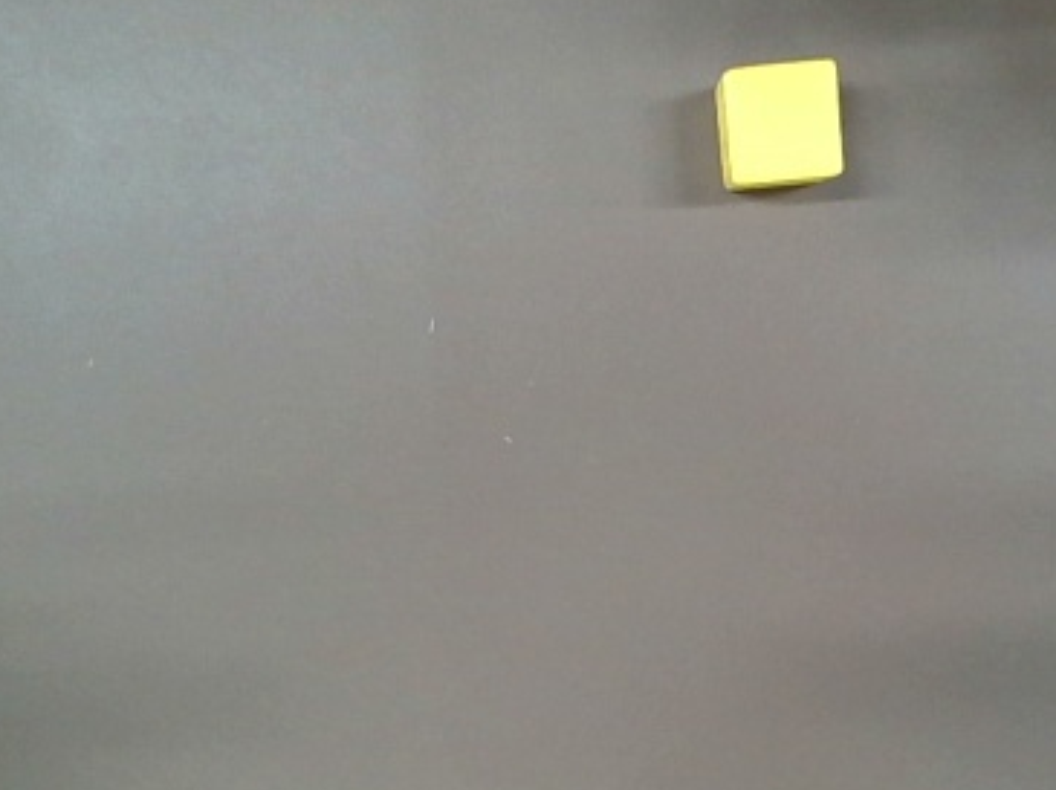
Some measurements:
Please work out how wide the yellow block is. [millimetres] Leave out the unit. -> 55
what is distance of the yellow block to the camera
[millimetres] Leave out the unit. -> 483
